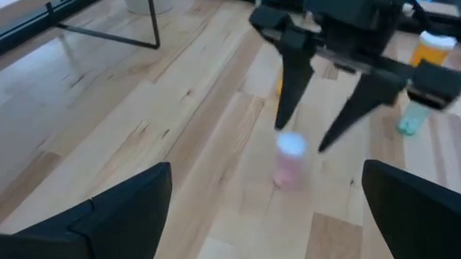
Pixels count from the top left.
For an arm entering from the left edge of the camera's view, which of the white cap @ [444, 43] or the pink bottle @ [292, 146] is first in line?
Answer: The pink bottle
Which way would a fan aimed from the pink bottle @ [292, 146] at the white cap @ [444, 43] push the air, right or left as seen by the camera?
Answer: Right
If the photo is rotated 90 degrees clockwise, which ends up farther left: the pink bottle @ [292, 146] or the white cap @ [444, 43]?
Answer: The pink bottle
